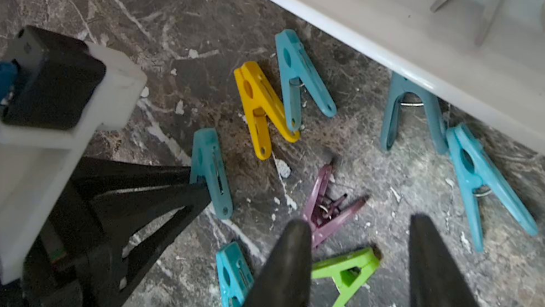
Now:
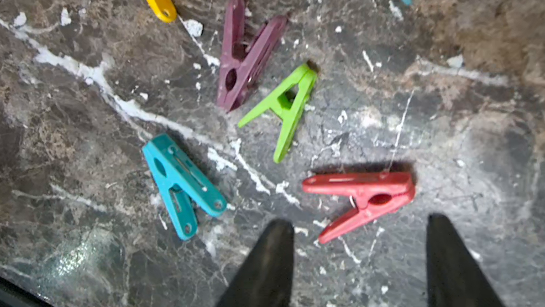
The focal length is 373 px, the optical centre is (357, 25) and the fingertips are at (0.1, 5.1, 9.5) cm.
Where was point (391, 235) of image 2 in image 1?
out of view
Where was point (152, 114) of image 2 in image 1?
[229, 220]
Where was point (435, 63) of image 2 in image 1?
[491, 306]
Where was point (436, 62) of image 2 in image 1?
[493, 306]
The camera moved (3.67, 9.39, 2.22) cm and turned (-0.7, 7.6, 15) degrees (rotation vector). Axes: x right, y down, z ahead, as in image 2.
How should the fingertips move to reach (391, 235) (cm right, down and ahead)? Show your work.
Same point in image 1: out of view, so can't triangulate
Estimated depth: about 18.8 cm
Right of the camera: about 1.7 cm
Down from the camera: about 9.9 cm
Offset = (right, down, depth) - fingertips = (1.7, 9.9, 18.8) - (0.1, 5.1, 9.5) = (1.6, 4.8, 9.3) cm
Would closing now pinch that exact spot? no
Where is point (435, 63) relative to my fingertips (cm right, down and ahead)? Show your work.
Same point in image 1: (491, 306)
Lens distortion: small, but non-square pixels can throw off triangulation
Estimated depth: about 17.5 cm
Right of the camera: about 3.7 cm
Down from the camera: about 1.6 cm
Offset = (right, down, depth) - fingertips = (3.7, 1.6, 17.5) - (0.1, 5.1, 9.5) = (3.6, -3.5, 8.0) cm
Would closing now pinch that exact spot? no
